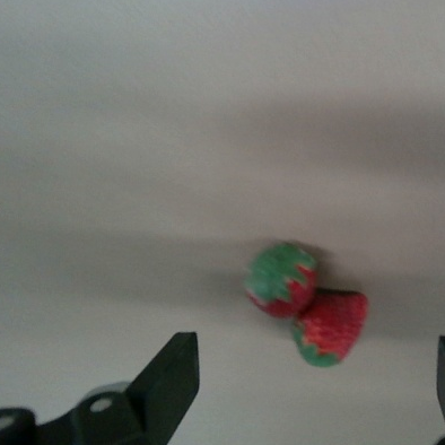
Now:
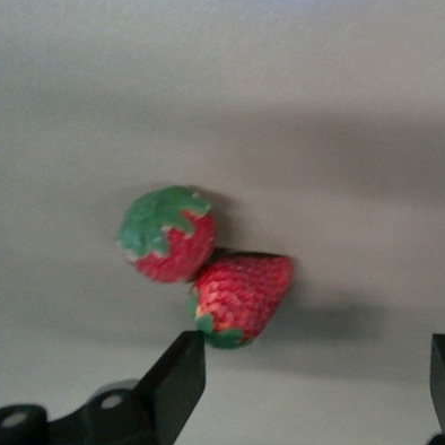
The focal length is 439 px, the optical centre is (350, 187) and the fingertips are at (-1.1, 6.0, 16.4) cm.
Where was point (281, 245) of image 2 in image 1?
[361, 285]
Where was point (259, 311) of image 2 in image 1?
[349, 338]
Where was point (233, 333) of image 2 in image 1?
[332, 356]
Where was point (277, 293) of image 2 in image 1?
[360, 323]
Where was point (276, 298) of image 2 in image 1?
[360, 327]
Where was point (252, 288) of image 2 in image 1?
[344, 322]
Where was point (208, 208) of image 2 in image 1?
[312, 262]
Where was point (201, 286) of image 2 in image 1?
[307, 320]
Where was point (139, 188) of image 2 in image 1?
[252, 242]
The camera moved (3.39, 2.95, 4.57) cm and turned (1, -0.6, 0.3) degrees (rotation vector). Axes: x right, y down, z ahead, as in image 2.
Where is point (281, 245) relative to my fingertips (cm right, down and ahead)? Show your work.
Match in image 1: (361, 285)
Lens distortion: small
Without the rotation = (361, 285) rotated by (-1, 0.6, -0.3) degrees = (366, 293)
Shift in x = 366 − 281 = 85 px
Pixels from centre = 366 − 350 = 16 px
Depth = (focal length × move right − pixels from centre × move ahead) ÷ shift = (439 × 3.39 − 16 × 4.57) ÷ 85 = (1488.21 − 73.12) ÷ 85 = 1415.09 ÷ 85 = 16.6 cm
Right of the camera = (x − centre x) × depth ÷ focal length = (281 − 350) × 16.6 ÷ 439 = -2.6 cm
Down from the camera = (y − centre y) × depth ÷ focal length = (245 − 187) × 16.6 ÷ 439 = 2.2 cm
From the fingertips = (right, down, depth) − fingertips = (-2.6, 2.2, 16.6) − (-1.1, 6.0, 16.4) = (-1.5, -3.8, 0.2) cm
Would the fingertips close on that exact spot? no
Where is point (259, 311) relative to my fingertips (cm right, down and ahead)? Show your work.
Match in image 1: (349, 338)
Lens distortion: small
Without the rotation = (349, 338) rotated by (-1, 0.6, -0.3) degrees = (354, 347)
Shift in x = 354 − 259 = 95 px
Pixels from centre = 354 − 350 = 4 px
Depth = (focal length × move right − pixels from centre × move ahead) ÷ shift = (439 × 3.39 − 4 × 4.57) ÷ 95 = (1488.21 − 18.28) ÷ 95 = 1469.93 ÷ 95 = 15.5 cm
Right of the camera = (x − centre x) × depth ÷ focal length = (259 − 350) × 15.5 ÷ 439 = -3.2 cm
Down from the camera = (y − centre y) × depth ÷ focal length = (311 − 187) × 15.5 ÷ 439 = 4.4 cm
From the fingertips = (right, down, depth) − fingertips = (-3.2, 4.4, 15.5) − (-1.1, 6.0, 16.4) = (-2.1, -1.6, -0.9) cm
Would the fingertips close on that exact spot? maybe
